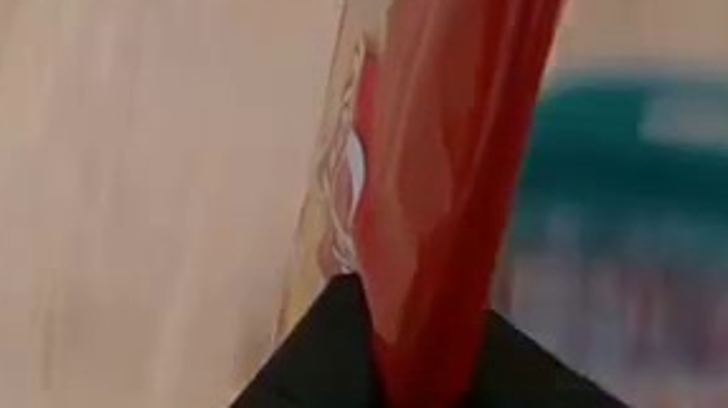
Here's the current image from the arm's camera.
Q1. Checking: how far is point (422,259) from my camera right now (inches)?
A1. 3.0

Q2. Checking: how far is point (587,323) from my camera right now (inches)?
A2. 11.2

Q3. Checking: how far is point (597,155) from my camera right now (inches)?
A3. 11.4

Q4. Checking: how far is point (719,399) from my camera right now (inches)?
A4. 10.6

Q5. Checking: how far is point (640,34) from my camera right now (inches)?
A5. 14.6

